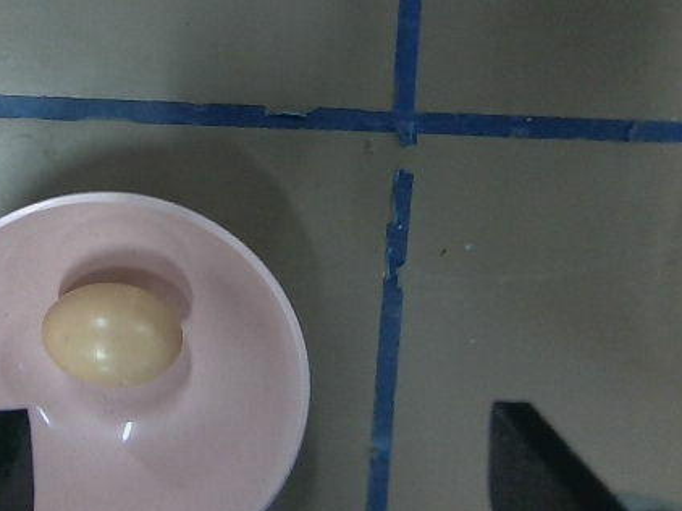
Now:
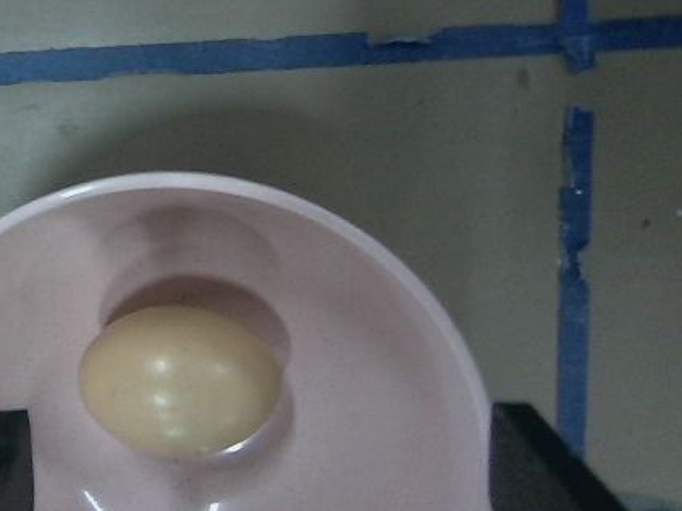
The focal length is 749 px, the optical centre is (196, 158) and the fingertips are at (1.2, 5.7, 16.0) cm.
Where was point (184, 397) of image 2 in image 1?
[115, 345]
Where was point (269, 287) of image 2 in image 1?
[181, 275]
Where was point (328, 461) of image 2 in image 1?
[210, 399]
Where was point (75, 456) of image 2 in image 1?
[33, 381]
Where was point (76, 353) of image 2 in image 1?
[41, 311]
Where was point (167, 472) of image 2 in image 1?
[98, 398]
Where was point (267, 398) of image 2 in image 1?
[172, 351]
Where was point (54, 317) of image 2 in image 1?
[27, 286]
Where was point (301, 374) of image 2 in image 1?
[197, 338]
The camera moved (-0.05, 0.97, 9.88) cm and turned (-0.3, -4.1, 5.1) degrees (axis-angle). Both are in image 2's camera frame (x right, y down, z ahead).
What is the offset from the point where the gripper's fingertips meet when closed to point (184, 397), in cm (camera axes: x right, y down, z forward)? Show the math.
Match in image 1: (115, 345)
Lens distortion: small
Corrected for the turn = (115, 345) rotated by (0.3, 4.1, -5.1) degrees = (186, 344)
Parallax in y = 344 - 397 = -53 px
Pixels from centre = 344 - 158 = 186 px
Depth = (focal length * move down - pixels from centre * move ahead) / parallax = (749 * 0.97 - 186 * 9.88) / (-53) = (726.53 - 1837.68) / (-53) = -1111.15 / (-53) = 21.0 cm
Right of the camera = (x - centre x) * depth / focal length = (184 - 196) * 21.0 / 749 = -0.3 cm
Down from the camera = (y - centre y) * depth / focal length = (397 - 158) * 21.0 / 749 = 6.7 cm
Offset = (right, down, depth) - fingertips = (-0.3, 6.7, 21.0) - (1.2, 5.7, 16.0) = (-1.5, 1.0, 5.0) cm
Would the fingertips close on that exact spot? no
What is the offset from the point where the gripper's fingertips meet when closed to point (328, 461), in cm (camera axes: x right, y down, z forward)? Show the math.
Match in image 1: (210, 399)
Lens distortion: small
Corrected for the turn = (210, 399) rotated by (0.3, 4.1, -5.1) degrees = (285, 391)
Parallax in y = 391 - 461 = -70 px
Pixels from centre = 391 - 158 = 233 px
Depth = (focal length * move down - pixels from centre * move ahead) / parallax = (749 * 0.97 - 233 * 9.88) / (-70) = (726.53 - 2302.04) / (-70) = -1575.51 / (-70) = 22.5 cm
Right of the camera = (x - centre x) * depth / focal length = (328 - 196) * 22.5 / 749 = 4.0 cm
Down from the camera = (y - centre y) * depth / focal length = (461 - 158) * 22.5 / 749 = 9.1 cm
Offset = (right, down, depth) - fingertips = (4.0, 9.1, 22.5) - (1.2, 5.7, 16.0) = (2.8, 3.4, 6.5) cm
Would the fingertips close on that exact spot? no
